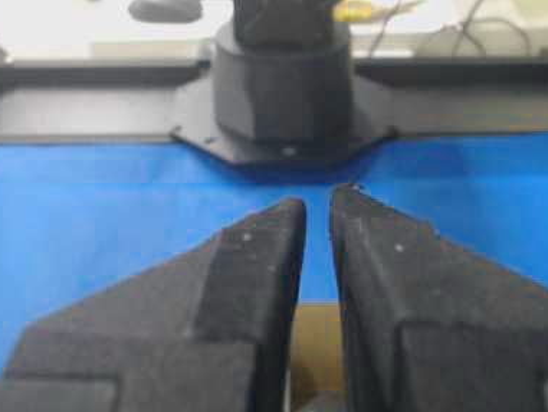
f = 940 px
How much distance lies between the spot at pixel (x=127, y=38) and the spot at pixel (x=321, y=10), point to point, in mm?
415 mm
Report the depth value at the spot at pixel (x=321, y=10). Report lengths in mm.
767 mm
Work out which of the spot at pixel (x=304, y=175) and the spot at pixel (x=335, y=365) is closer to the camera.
the spot at pixel (x=335, y=365)
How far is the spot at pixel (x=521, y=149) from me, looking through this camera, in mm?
813 mm
